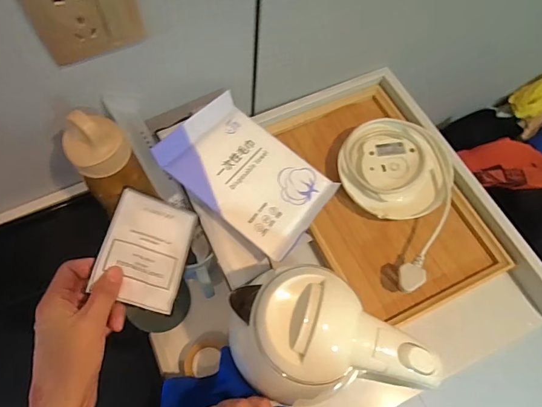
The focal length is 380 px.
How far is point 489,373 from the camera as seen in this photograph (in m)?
1.682

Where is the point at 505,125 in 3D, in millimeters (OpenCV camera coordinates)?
(605, -203, 1023)

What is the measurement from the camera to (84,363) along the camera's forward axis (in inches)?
10.19

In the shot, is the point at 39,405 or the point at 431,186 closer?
the point at 39,405

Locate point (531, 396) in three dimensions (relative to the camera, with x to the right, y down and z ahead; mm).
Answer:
(1034, 768, 1580)

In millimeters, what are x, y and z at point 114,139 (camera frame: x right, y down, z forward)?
(-155, -63, 363)

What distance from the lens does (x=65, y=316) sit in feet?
0.891

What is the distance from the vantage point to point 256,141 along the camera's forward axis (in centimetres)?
47.7

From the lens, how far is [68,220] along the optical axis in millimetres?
501

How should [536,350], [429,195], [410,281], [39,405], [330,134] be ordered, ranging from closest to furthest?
[39,405] < [410,281] < [429,195] < [330,134] < [536,350]

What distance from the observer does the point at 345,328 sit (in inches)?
12.48

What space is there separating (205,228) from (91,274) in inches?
5.98

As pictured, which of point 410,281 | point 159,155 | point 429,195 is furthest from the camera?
point 429,195

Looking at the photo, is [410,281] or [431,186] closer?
[410,281]

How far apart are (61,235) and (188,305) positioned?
19.8 centimetres

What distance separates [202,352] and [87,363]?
22.6cm

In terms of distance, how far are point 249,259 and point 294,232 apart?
63 mm

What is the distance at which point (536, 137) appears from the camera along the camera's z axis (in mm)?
993

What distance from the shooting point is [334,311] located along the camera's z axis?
1.068 feet

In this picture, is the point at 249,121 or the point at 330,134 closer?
the point at 249,121

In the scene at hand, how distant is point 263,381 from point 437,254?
0.986 ft

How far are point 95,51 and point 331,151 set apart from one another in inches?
14.42

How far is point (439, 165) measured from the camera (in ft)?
1.787
